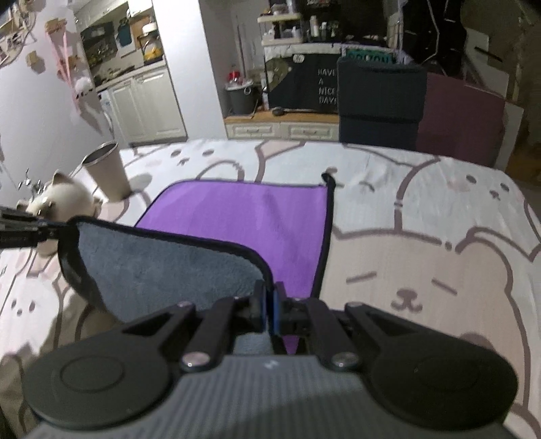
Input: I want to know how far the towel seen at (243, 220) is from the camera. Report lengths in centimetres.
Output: 34.1 centimetres
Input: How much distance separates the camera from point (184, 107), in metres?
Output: 2.033 metres
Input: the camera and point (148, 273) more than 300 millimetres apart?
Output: No
